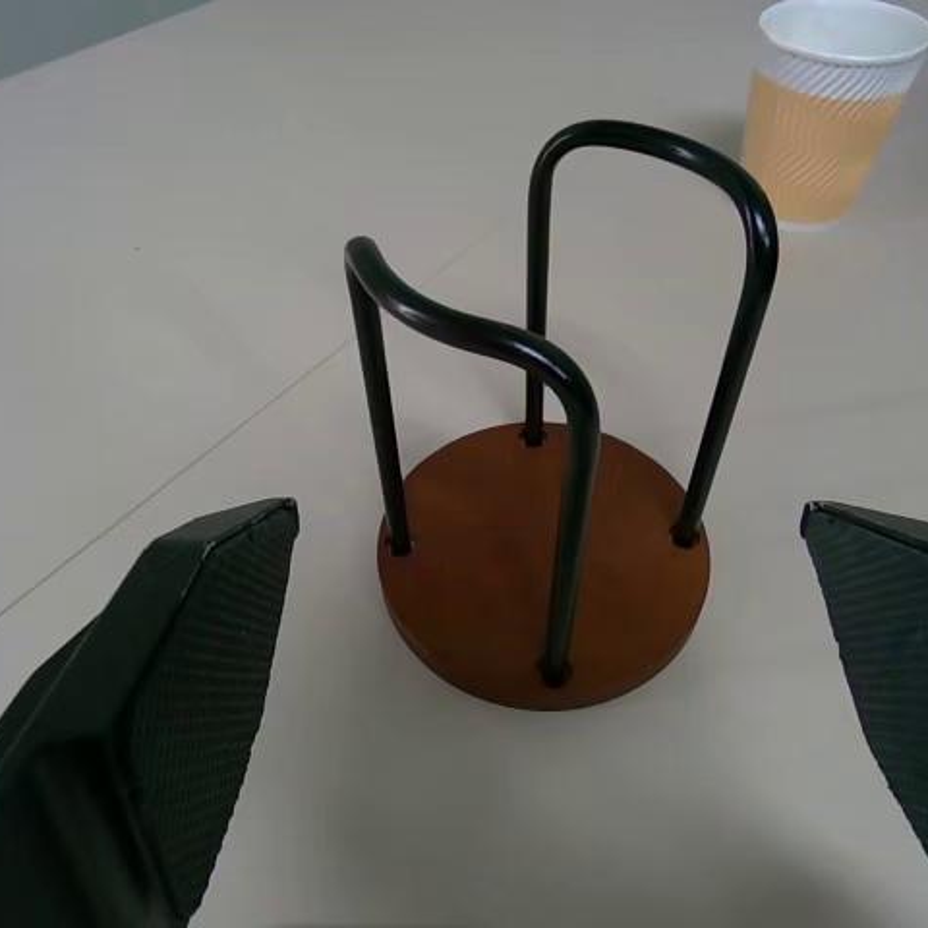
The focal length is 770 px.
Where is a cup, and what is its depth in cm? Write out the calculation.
Position in the image: (836, 72)
Endpoints: (749, 103), (894, 122)
Apparent size = sqrt((894 - 749)^2 + (122 - 103)^2) = 146 px
Physical size: about 6.3 cm
Distance = focal length * physical size / apparent size = 770 * 6.3 / 146 = 33.2 cm
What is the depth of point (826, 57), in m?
0.31
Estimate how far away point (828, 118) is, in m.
0.33
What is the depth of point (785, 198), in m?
0.36
